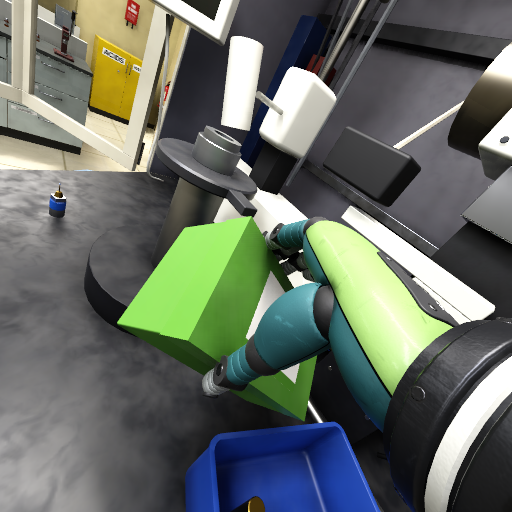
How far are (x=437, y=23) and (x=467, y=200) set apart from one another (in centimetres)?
49.5

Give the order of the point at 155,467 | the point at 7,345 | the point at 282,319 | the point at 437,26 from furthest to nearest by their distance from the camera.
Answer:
the point at 437,26 > the point at 7,345 > the point at 155,467 > the point at 282,319

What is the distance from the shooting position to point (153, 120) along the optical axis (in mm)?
5255

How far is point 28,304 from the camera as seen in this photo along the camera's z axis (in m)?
0.360

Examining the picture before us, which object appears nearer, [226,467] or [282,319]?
[282,319]

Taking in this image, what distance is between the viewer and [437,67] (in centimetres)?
64.7

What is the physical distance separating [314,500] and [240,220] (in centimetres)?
41.2

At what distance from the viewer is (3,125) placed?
2335 millimetres

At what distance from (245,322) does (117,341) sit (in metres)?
0.311

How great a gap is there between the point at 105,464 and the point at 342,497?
0.300 metres

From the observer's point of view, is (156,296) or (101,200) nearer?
(156,296)

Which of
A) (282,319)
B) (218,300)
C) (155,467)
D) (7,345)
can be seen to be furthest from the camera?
(7,345)

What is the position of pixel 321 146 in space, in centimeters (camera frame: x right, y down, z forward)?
(24.4, -40.8, 89.7)

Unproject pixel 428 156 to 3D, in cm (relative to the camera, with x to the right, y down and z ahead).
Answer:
(47.1, -27.2, 65.6)

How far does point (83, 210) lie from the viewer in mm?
584

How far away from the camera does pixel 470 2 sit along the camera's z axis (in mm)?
601

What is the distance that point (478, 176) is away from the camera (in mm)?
582

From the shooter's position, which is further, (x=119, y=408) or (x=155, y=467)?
(x=119, y=408)

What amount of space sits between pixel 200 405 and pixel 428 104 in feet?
2.954

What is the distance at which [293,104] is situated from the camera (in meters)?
0.454

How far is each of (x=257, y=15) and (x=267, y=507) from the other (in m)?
1.221

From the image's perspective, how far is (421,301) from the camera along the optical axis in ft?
0.261

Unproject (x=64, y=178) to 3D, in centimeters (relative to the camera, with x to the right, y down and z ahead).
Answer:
(-51.6, -20.9, 64.8)
